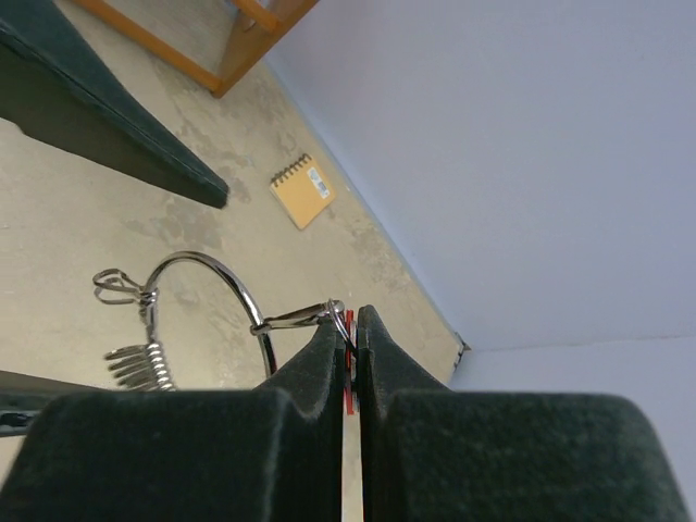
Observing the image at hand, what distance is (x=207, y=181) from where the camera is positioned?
12.3 cm

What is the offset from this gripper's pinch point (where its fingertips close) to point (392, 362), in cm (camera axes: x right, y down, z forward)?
(0.9, 0.5, -5.8)

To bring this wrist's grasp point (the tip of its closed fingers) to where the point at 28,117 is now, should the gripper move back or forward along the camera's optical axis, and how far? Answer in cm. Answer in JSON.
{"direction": "back", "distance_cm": 3.9}

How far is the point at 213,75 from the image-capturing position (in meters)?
0.562

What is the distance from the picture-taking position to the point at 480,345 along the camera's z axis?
0.907m

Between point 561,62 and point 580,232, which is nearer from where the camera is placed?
point 561,62

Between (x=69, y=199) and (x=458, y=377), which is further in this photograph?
(x=458, y=377)

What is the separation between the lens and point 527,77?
0.542m

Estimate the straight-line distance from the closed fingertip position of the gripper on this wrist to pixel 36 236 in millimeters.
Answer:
409

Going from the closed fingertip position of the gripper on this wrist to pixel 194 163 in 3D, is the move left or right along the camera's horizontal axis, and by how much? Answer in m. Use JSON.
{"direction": "left", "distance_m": 0.044}

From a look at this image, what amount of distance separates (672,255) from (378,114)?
47.5 cm

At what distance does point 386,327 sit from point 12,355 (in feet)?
1.683

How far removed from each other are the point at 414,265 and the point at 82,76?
0.759 m

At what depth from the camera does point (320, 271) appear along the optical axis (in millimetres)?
660

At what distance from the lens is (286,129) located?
670mm

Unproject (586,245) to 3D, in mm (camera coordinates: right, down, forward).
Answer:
(355, -33, 651)

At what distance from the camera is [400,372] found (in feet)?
0.283

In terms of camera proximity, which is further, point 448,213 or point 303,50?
point 448,213

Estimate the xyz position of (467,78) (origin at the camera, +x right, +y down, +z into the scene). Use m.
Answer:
(0.152, -0.256, 0.578)

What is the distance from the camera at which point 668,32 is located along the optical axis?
45.1cm

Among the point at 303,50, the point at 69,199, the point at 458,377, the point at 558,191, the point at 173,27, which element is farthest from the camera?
the point at 458,377

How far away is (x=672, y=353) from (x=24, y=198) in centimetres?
87.9

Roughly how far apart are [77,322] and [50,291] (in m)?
0.038

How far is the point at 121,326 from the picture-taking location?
0.450 metres

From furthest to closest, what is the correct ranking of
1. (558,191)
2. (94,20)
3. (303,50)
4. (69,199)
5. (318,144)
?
(318,144)
(303,50)
(558,191)
(94,20)
(69,199)

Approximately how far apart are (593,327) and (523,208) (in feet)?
0.873

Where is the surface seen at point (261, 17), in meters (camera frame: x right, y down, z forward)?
(-0.103, -0.273, 0.464)
